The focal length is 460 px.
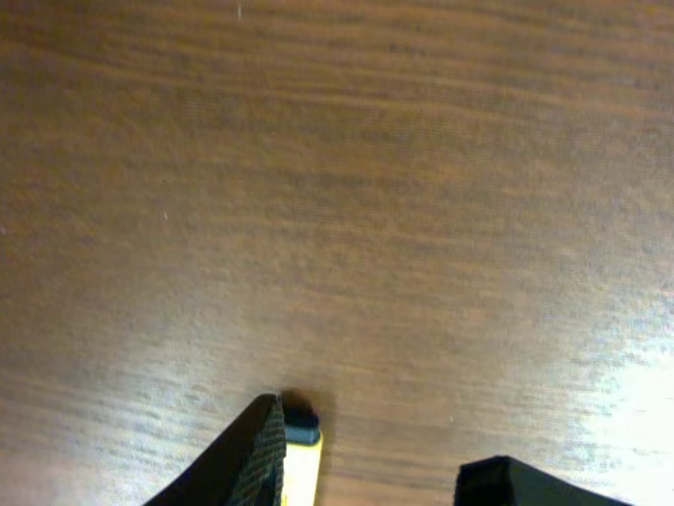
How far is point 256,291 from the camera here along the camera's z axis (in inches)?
7.22

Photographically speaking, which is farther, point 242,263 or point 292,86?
point 242,263

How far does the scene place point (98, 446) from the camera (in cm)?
22.1

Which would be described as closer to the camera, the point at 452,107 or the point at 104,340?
the point at 452,107

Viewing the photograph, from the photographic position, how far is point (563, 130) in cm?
14.9

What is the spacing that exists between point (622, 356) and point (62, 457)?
0.257m

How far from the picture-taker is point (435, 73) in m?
0.148

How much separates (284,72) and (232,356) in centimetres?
11.4

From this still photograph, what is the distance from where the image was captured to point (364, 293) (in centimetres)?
17.7

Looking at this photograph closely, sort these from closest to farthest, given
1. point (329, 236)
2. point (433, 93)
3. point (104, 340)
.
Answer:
point (433, 93) → point (329, 236) → point (104, 340)

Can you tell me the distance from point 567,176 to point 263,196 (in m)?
0.109

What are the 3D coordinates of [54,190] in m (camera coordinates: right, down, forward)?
(-0.107, -0.024, 0.180)

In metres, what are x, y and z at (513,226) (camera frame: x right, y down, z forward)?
(0.064, -0.009, 0.162)

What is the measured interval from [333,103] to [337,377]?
0.109 metres

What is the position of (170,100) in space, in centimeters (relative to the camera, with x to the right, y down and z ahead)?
(-5.8, -5.3, 16.3)

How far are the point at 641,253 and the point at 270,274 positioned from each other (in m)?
0.138

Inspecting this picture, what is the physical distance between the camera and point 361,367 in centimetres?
18.9

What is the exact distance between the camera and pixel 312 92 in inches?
6.13

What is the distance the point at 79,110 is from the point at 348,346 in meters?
0.133

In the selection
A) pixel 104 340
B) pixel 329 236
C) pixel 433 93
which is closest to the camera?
pixel 433 93

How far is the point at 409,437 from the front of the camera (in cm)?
19.8

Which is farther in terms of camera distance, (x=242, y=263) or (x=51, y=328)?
(x=51, y=328)

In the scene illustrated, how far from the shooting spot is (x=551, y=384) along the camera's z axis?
181 mm
